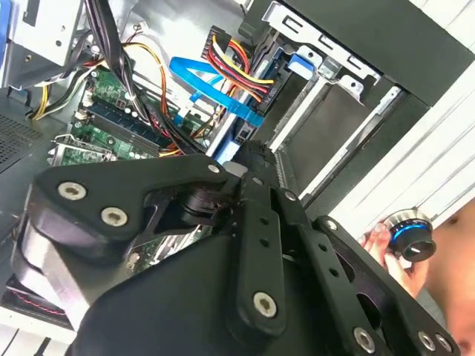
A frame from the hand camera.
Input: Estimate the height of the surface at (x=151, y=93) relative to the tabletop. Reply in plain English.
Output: It's 0.0 inches up.
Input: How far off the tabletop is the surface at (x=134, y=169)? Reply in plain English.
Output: Its height is 11.1 inches.
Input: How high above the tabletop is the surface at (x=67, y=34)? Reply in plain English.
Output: It's 6.2 inches up.
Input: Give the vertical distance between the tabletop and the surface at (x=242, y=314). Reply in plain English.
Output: It's 12.7 inches up.
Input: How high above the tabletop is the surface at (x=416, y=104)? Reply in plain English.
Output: It's 6.8 inches up.
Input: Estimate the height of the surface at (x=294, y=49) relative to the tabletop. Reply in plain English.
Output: It's 6.1 inches up.
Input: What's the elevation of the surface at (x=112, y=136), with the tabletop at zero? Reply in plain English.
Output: Its height is 0.7 inches.
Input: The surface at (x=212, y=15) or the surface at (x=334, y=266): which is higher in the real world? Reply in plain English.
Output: It's the surface at (x=334, y=266).
